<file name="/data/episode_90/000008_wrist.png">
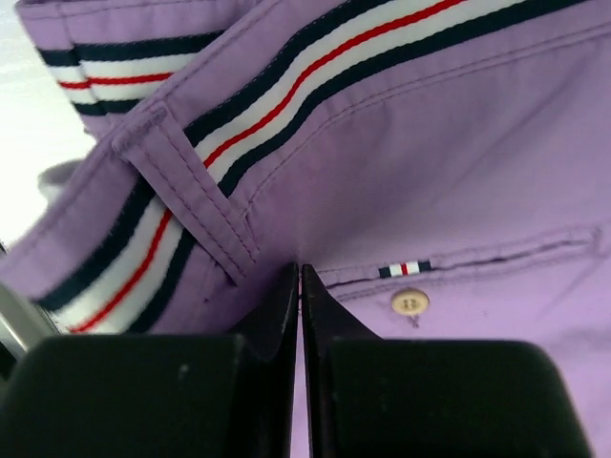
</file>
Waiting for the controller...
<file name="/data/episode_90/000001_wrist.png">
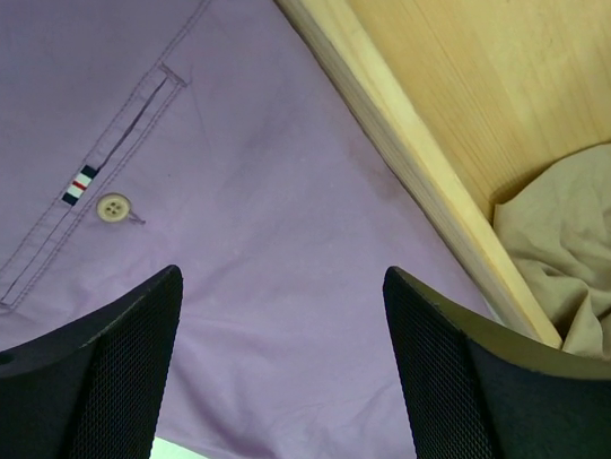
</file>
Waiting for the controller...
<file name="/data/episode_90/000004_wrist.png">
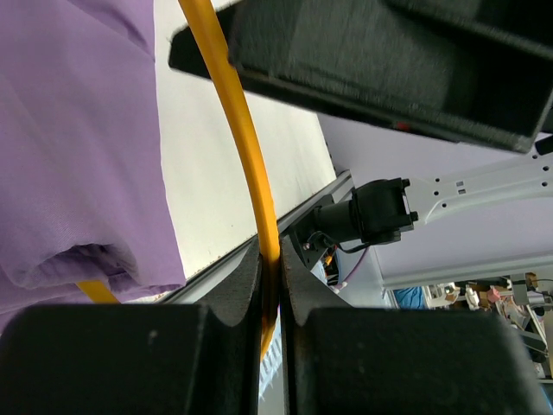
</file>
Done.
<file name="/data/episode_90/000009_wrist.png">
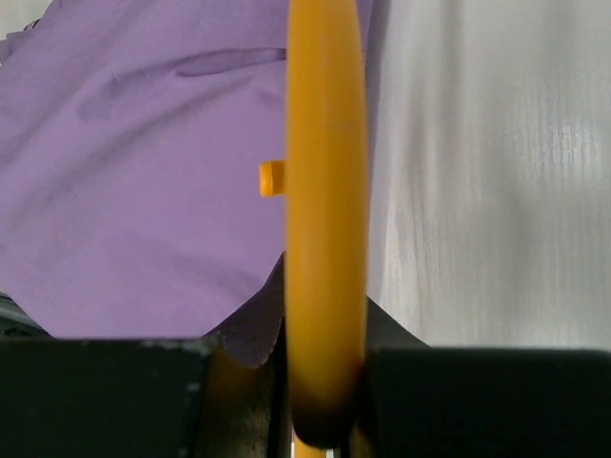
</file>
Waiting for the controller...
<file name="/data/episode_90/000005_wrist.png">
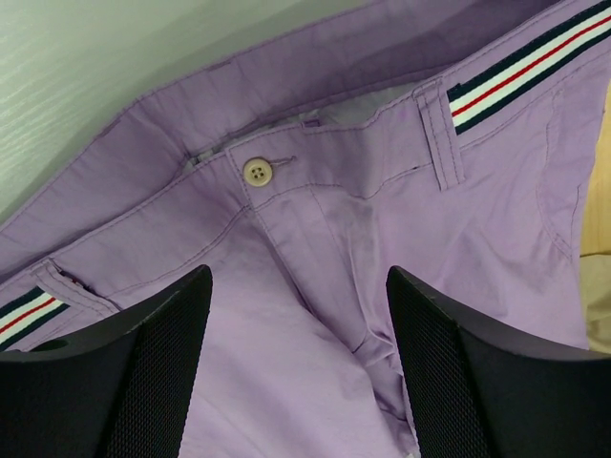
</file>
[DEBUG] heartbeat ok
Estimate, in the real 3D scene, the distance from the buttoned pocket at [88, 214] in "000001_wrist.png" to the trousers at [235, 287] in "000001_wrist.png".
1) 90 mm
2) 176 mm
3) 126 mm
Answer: 1)
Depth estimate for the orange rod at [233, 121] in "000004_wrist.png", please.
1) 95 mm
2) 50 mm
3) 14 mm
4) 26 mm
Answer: 1)
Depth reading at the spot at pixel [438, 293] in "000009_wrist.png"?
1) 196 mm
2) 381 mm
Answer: 1)
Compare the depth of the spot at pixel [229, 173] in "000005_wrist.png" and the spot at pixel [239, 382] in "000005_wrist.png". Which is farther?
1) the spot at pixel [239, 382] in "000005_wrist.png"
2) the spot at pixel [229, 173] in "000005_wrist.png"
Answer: 1)
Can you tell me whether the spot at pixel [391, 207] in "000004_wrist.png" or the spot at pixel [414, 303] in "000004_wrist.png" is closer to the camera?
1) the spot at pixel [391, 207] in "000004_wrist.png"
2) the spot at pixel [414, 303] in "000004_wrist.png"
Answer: 1)
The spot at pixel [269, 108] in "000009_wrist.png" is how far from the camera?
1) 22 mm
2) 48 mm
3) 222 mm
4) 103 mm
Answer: 3)
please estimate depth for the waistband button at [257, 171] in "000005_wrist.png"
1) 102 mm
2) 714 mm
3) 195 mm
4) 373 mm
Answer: 3)
